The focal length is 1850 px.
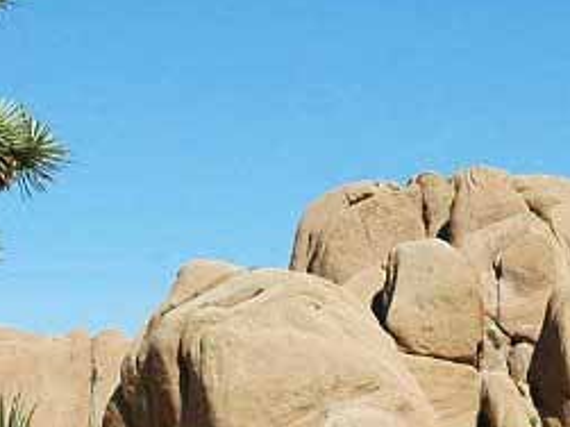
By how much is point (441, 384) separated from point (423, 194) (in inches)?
337

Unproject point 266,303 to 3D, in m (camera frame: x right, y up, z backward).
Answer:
(-0.28, -1.43, -29.45)

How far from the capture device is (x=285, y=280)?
104 feet

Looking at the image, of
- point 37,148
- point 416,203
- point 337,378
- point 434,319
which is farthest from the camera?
point 416,203

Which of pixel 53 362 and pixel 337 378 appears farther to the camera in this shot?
pixel 53 362

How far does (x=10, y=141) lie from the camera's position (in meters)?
13.4

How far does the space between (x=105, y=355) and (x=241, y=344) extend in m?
6.11

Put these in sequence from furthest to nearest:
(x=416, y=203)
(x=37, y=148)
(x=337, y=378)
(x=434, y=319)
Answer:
(x=416, y=203) → (x=434, y=319) → (x=337, y=378) → (x=37, y=148)

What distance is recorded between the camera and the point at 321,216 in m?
41.3

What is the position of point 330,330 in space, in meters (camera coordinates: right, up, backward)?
(0.73, -1.85, -29.27)

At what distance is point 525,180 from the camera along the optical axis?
131ft

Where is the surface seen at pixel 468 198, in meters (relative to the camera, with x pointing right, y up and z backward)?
(3.92, 0.31, -39.23)

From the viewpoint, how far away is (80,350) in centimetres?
3353

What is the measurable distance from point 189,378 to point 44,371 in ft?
17.9

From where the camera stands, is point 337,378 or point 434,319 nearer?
point 337,378

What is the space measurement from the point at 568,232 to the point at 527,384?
210 inches

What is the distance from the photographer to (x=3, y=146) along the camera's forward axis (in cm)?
1335

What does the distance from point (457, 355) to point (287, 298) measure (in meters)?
4.82

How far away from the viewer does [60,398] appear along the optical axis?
32.6 meters

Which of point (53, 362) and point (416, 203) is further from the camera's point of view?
point (416, 203)

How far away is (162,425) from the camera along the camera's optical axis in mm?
29226

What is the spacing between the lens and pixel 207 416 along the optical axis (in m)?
27.5

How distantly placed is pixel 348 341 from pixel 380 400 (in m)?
1.59
